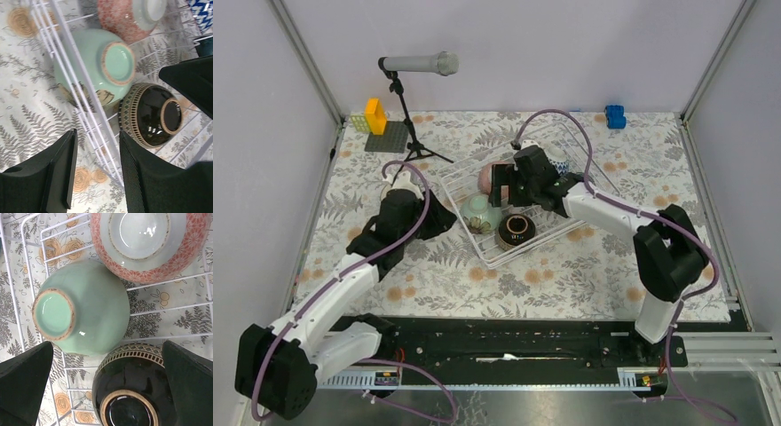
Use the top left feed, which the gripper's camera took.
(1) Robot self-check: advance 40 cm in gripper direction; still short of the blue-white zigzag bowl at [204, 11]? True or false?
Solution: false
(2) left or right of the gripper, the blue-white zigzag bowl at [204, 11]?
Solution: right
